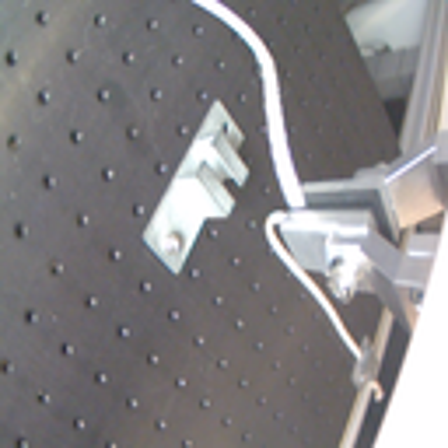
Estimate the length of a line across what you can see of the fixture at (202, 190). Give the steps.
Real span ≈ 3.7 cm
Edges: (176, 177), (232, 206)
Span in pixels = √((232 − 176)² + (206 − 177)²) = 63 px
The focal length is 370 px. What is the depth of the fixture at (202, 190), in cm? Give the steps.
Depth = focal length × real span ÷ span in pixels = 370 × 3.7 ÷ 63 = 21.7 cm
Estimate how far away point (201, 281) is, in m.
0.24
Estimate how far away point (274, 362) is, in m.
0.29
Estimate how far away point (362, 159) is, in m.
0.36
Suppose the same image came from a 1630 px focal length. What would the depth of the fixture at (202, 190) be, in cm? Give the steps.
Depth = focal length × real span ÷ span in pixels = 1630 × 3.7 ÷ 63 = 95.7 cm
